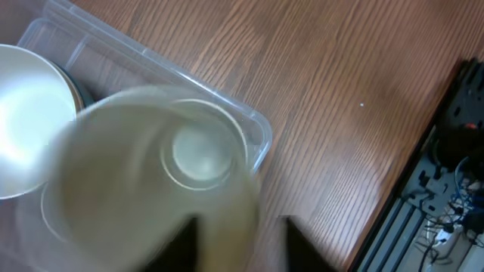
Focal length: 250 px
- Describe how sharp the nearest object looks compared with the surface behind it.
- Very blurry, while the surface is clearer
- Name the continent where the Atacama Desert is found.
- The Atacama Desert is in South America.
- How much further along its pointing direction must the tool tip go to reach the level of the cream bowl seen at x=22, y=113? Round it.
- 23 cm
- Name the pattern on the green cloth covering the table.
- There is no green cloth on the table; its surface is bare brown wood grain.
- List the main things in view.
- Pale round dishes, clear plastic bin, wood-grain surface, black equipment, dark gripper tips
